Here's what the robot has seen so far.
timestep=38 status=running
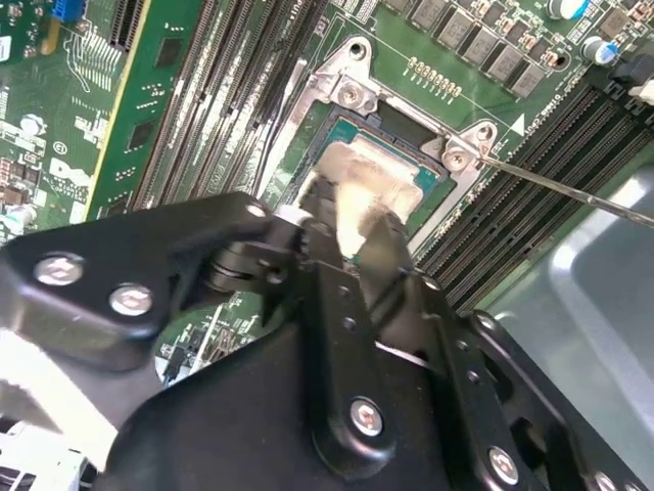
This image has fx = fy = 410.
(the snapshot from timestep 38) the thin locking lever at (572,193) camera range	11.1 cm
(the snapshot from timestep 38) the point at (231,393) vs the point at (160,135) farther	the point at (160,135)
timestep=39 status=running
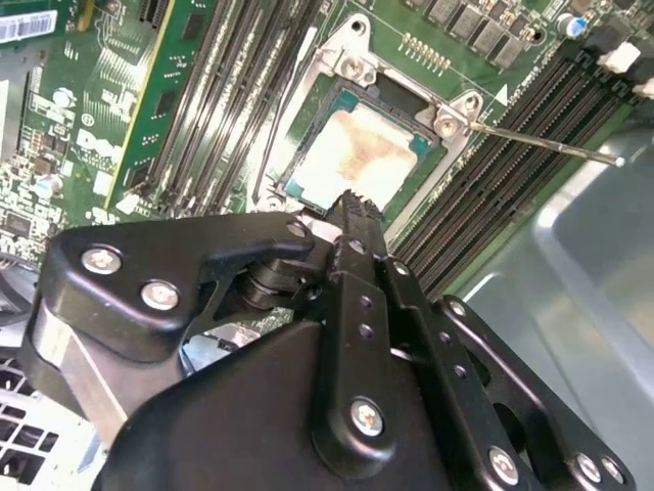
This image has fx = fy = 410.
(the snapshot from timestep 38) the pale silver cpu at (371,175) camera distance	15.1 cm
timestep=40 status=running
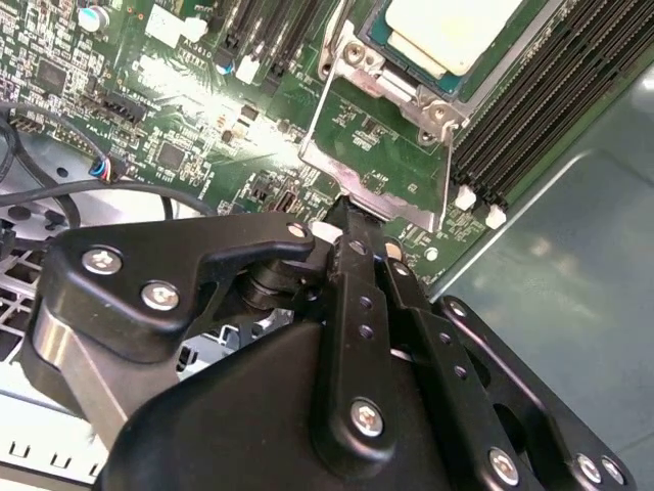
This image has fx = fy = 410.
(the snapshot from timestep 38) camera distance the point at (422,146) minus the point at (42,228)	-2.7 cm
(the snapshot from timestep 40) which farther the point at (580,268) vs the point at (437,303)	the point at (580,268)
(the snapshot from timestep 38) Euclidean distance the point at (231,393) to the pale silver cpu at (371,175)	10.6 cm
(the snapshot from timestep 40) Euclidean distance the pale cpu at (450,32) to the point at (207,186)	13.1 cm
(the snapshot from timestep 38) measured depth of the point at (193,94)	14.2 cm
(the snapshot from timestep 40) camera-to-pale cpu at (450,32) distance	16.0 cm
